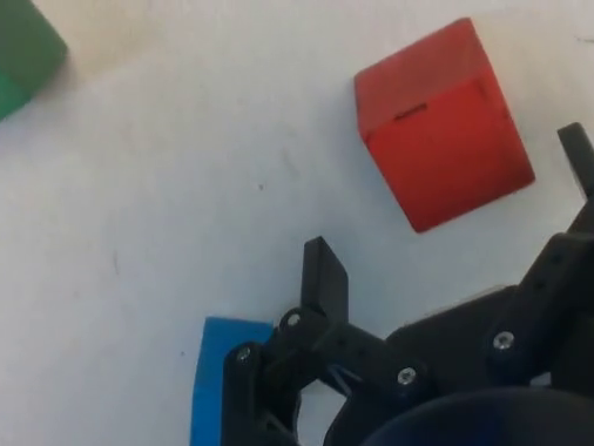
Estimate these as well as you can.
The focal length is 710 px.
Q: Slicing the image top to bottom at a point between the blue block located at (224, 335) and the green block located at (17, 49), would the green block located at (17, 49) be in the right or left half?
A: left
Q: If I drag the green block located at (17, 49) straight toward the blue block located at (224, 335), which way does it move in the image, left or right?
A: right
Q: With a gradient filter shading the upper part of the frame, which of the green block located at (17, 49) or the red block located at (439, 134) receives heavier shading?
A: the green block
